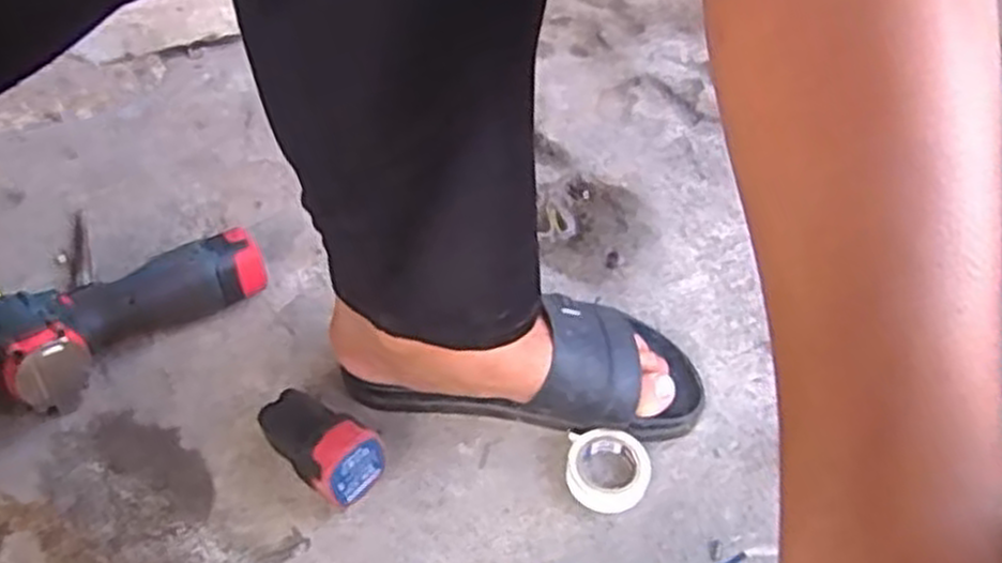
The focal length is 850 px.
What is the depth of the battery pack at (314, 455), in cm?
58.6
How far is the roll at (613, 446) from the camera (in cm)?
59.5
